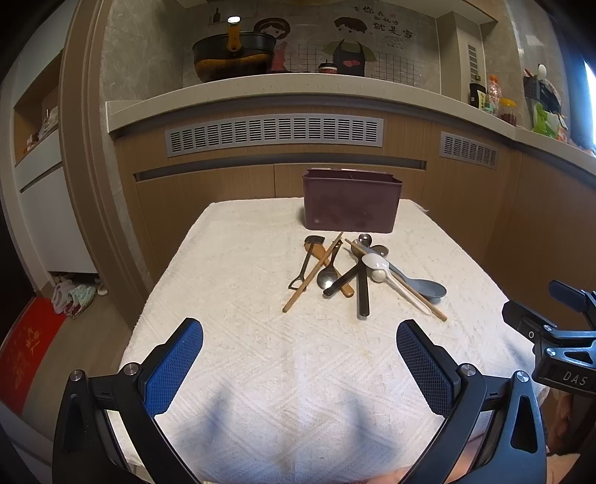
Is the camera more than 200 mm away from the metal spoon @ (328,277)? Write 1 for yes and 0 for no.
1
Which one is deeper in the image, the grey-blue spoon @ (432,288) or the counter @ (260,89)? Tell me briefly.
the counter
Report the depth value at the dark maroon utensil holder @ (351,205). Tell me briefly.
Depth: 405 mm.
the camera and the white spoon @ (376,263) less than 700 mm apart? Write 1 for yes and 0 for no.
1
The white cloth-covered table @ (242,353) is how far from the camera? Tell me briefly.
Somewhere near 214 mm.
which is nearer, the surface at (391,261) or the surface at (197,381)
Tell me briefly.
It looks like the surface at (197,381) is nearer.
